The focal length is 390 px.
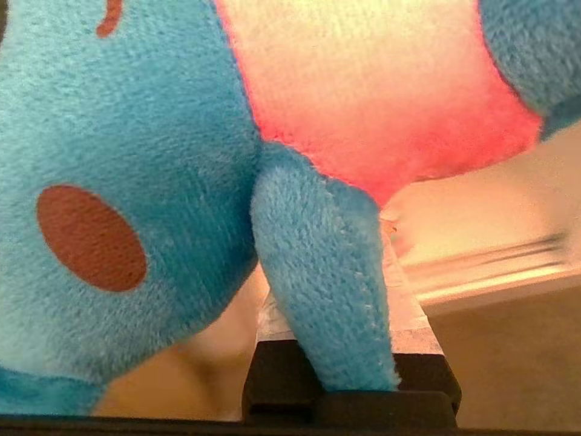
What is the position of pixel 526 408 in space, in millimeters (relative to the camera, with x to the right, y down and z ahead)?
(475, 383, 767)

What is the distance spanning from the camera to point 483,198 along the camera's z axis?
1.075 m

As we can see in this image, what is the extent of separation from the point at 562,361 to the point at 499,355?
0.125m

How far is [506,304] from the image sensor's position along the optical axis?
89.9cm

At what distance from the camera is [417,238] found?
1.007m

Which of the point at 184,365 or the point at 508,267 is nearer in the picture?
the point at 184,365

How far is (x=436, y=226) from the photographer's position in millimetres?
1029

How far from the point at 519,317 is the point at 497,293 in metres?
0.089

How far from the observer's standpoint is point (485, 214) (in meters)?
1.036

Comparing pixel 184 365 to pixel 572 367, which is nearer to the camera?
pixel 184 365

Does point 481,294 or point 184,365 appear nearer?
point 184,365

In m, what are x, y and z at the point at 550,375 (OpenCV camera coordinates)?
(0.548, 0.331, 0.805)

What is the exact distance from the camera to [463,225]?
1020 millimetres

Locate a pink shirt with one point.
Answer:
(375, 105)

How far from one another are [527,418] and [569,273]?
1.124ft

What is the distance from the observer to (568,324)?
2.878ft

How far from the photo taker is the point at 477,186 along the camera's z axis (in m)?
1.109

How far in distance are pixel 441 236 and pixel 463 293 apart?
16.9cm
